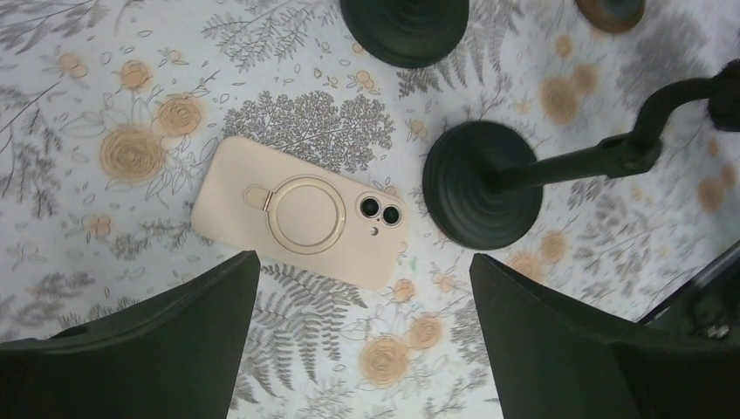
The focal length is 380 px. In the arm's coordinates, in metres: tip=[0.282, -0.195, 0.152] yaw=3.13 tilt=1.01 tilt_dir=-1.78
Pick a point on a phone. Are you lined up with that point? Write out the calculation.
Phone: pixel (278, 207)
Spot straight below the gripper: (313, 257)
Gap right in the picture ~ -0.026 m
Gap up in the picture ~ 0.037 m
Picture right, in the arm's axes = (cos(yaw), sin(yaw)) = (cos(3.13), sin(3.13)) = (-1.000, 0.012)
Picture up, in the arm's axes = (-sin(yaw), cos(yaw)) = (-0.012, -1.000)
Move = gap right * picture right + gap up * picture up = -0.026 * (-1.000, 0.012) + 0.037 * (-0.012, -1.000) = (0.026, -0.037) m
Goal = tip + move = (0.282, -0.195) + (0.026, -0.037) = (0.308, -0.232) m
Length of the move = sqrt(0.026**2 + (-0.037)**2) = 0.045 m
Lined up (within 0.02 m)? 0.045 >= 0.02, so no
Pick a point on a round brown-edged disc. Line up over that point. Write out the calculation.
Round brown-edged disc: pixel (613, 25)
Spot straight below the gripper: (313, 257)
Gap right in the picture ~ 0.298 m
Gap up in the picture ~ 0.234 m
Picture right, in the arm's axes = (cos(yaw), sin(yaw)) = (cos(3.13), sin(3.13)) = (-1.000, 0.012)
Picture up, in the arm's axes = (-sin(yaw), cos(yaw)) = (-0.012, -1.000)
Move = gap right * picture right + gap up * picture up = 0.298 * (-1.000, 0.012) + 0.234 * (-0.012, -1.000) = (-0.301, -0.230) m
Goal = tip + move = (0.282, -0.195) + (-0.301, -0.230) = (-0.019, -0.425) m
Length of the move = sqrt((-0.301)**2 + (-0.230)**2) = 0.379 m
Lined up already (within 0.02 m)? 0.379 >= 0.02, so no
